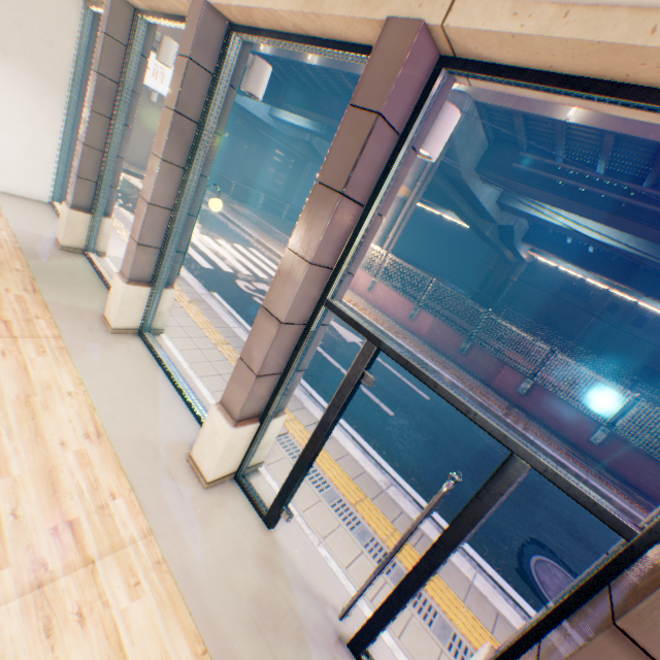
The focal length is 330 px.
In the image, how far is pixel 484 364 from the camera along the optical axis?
11.7 metres

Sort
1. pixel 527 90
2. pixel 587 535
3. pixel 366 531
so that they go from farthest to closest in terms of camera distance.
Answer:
pixel 587 535 > pixel 366 531 > pixel 527 90

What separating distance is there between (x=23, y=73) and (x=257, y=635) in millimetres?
10233

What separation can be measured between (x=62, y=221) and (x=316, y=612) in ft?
24.7

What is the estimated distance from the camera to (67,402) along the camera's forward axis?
354 centimetres

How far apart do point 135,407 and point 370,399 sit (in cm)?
469

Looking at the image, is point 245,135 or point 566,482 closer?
point 566,482

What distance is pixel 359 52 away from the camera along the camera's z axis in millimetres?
2746

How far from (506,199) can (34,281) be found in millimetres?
23935

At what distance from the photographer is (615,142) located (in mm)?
12289

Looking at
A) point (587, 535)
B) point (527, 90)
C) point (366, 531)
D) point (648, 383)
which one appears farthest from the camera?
point (648, 383)

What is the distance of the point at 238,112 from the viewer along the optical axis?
34250 mm

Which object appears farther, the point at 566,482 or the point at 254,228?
the point at 254,228

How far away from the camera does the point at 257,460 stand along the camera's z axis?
12.6 feet

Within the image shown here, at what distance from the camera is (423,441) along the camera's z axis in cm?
671

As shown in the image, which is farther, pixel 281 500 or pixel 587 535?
pixel 587 535

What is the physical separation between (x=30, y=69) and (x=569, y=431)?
16.3 m

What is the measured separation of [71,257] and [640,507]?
1431 cm

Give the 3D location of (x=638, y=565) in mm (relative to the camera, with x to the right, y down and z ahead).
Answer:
(1536, 1172, 1641)

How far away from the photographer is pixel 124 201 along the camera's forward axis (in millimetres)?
11859

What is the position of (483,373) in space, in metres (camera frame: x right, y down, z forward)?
(5.45, 1.56, 11.75)

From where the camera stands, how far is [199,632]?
240cm

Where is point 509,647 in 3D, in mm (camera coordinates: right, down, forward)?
(1110, 1956, 2035)
